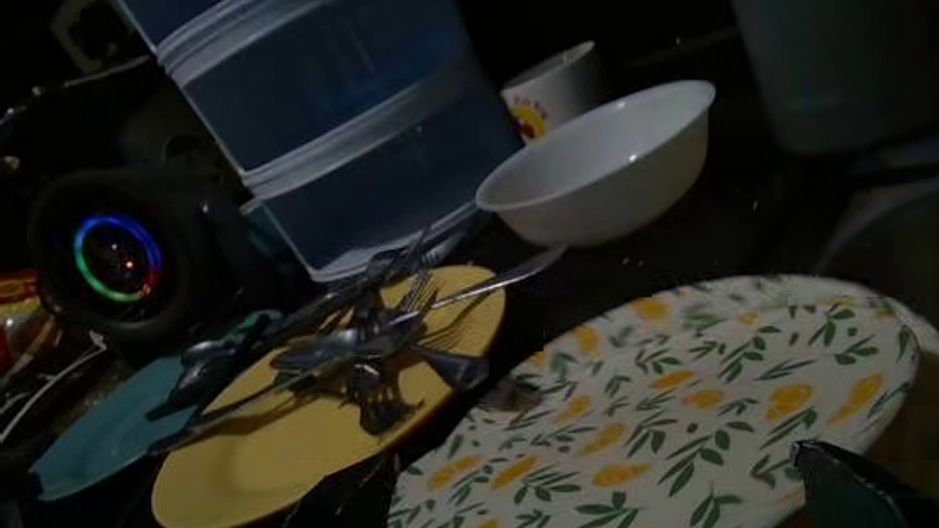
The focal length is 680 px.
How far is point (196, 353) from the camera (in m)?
0.545
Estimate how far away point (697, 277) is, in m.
0.325
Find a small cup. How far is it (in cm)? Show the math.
Pixel: (561, 89)
Opposite edges: (513, 113), (598, 70)
Size in pixels = √((598 - 513)² + (113 - 70)²) = 95 px
True size ≈ 7.3 cm
Depth = focal length × true size / size in pixels = 680 × 7.3 / 95 = 52.3 cm
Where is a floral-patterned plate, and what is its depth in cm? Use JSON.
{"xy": [647, 467], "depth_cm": 21.1}
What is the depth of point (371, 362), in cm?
35.9
